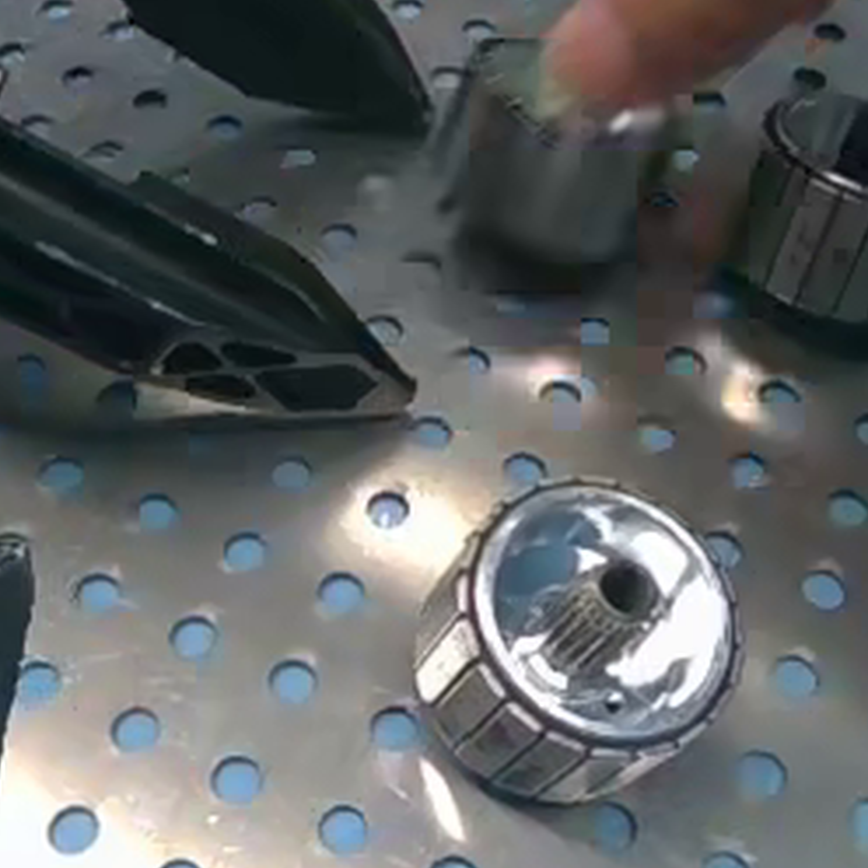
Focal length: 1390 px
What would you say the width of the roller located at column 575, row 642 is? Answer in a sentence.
I'd estimate 4.0cm.

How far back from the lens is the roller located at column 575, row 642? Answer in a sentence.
That's 16.1cm.

